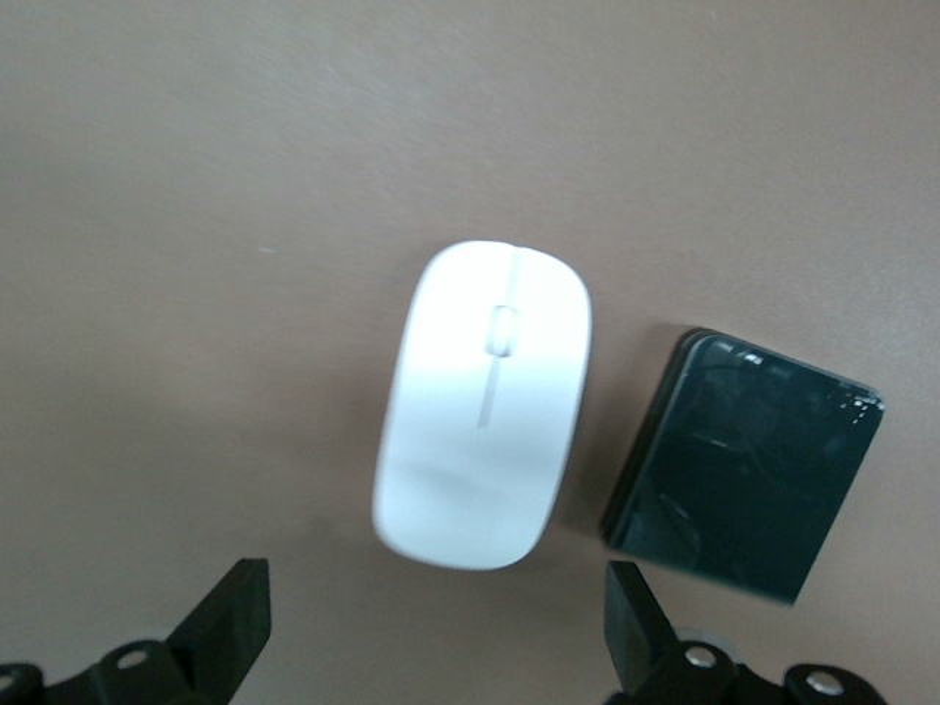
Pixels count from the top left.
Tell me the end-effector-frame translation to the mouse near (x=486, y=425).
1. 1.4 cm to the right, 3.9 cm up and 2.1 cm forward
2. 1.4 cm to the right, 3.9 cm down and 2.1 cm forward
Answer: 1. 1.4 cm to the right, 3.9 cm up and 2.1 cm forward
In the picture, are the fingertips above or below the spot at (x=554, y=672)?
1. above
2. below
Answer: 1. above
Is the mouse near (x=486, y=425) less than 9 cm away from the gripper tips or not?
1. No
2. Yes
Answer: 2. Yes
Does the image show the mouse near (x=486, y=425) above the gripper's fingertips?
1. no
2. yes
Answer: 2. yes
